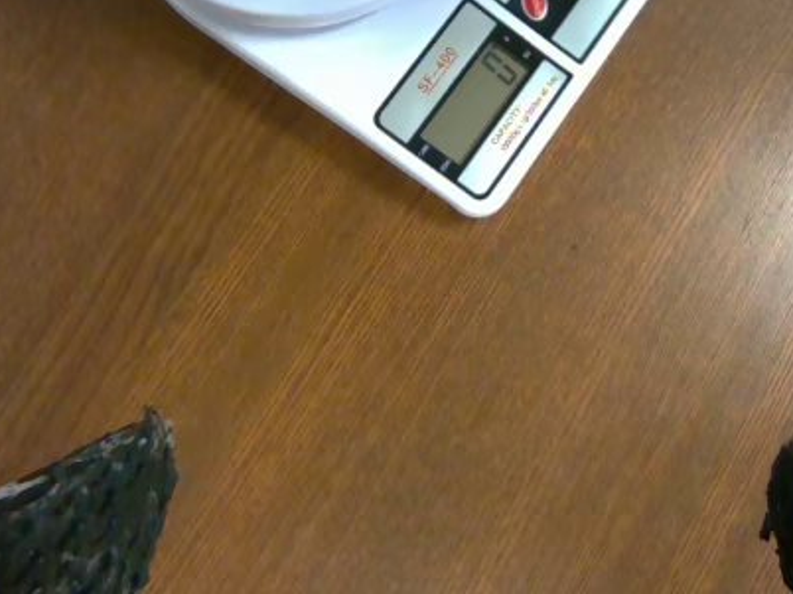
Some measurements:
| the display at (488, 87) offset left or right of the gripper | Right 0.1 inches. |
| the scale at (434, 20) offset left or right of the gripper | Left 0.8 inches. |
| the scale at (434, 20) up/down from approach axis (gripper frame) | Up 1.5 inches. |
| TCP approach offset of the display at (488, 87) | 7.7 inches. |
